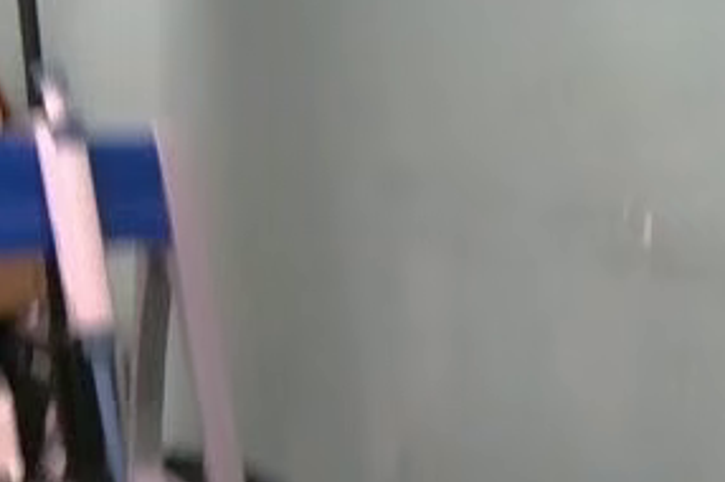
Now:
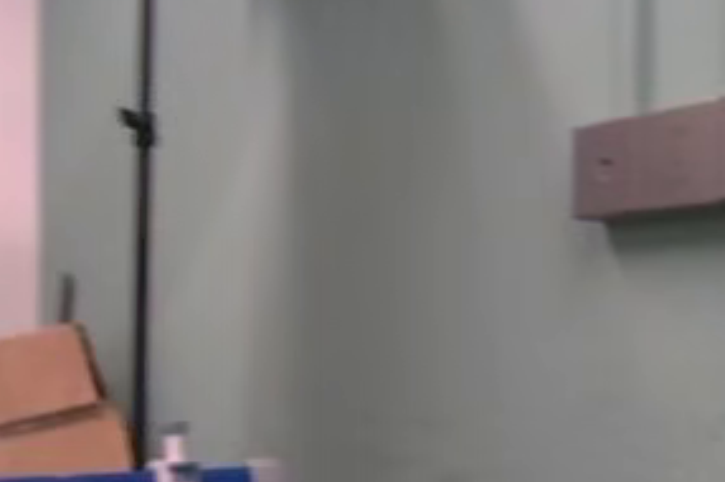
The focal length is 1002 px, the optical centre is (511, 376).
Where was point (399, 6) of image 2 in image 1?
out of view
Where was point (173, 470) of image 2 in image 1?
[55, 134]
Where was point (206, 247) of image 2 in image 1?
out of view
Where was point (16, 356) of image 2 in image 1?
out of view
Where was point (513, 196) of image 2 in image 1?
out of view
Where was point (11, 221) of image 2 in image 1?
out of view
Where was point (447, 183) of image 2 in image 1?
out of view
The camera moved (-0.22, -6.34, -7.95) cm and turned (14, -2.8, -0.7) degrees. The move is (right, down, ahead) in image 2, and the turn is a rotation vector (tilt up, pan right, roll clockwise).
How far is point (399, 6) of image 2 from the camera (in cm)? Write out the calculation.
In image 1: out of view, so can't triangulate
Depth by eye ≈ 121.8 cm
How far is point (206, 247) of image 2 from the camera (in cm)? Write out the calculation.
In image 1: out of view, so can't triangulate
Depth by eye ≈ 167.5 cm
